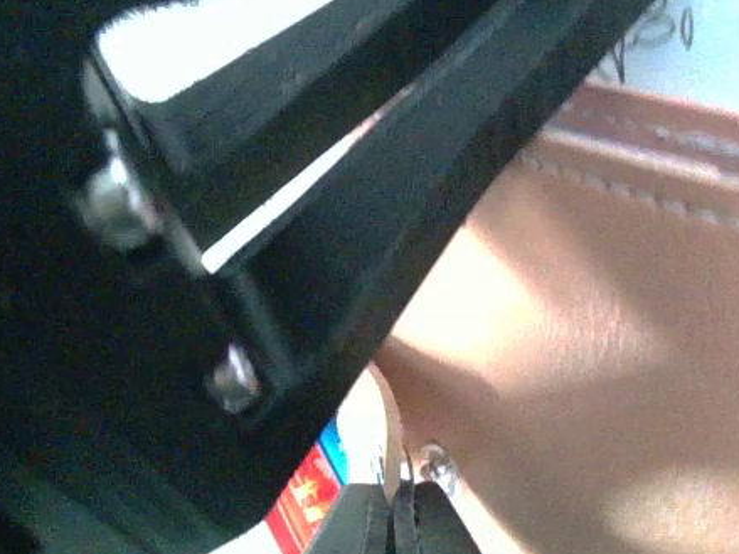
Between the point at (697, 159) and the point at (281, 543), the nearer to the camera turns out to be the point at (697, 159).
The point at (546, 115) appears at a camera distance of 0.073 m.
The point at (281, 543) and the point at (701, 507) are 0.148 m apart.
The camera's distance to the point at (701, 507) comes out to 0.076 m.
